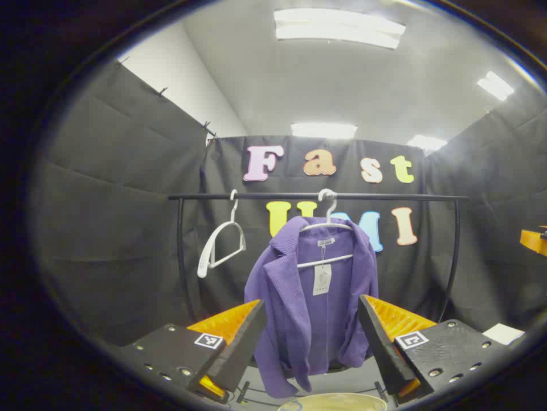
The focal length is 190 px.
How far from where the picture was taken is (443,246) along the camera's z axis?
0.813 metres

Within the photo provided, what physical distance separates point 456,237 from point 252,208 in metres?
1.204

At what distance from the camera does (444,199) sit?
36.0cm

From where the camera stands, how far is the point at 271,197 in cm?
51.0

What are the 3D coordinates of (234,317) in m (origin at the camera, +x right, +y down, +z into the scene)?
(-0.033, 0.092, 0.108)

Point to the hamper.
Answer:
[335, 402]

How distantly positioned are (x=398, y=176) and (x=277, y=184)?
0.985 meters

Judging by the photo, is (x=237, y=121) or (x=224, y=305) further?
(x=237, y=121)

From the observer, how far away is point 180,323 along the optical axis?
2.619 ft

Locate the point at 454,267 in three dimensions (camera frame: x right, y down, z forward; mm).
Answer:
(561, 229, 322)

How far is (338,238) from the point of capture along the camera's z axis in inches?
17.10

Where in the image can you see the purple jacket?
(307,297)

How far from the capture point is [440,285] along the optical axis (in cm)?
72.4

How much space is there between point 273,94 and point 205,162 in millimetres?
2216

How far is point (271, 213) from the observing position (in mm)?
1296

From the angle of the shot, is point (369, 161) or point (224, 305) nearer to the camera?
point (224, 305)

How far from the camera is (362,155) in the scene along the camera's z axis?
1317mm

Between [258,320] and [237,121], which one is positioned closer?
[258,320]

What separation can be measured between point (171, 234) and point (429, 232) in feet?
5.902
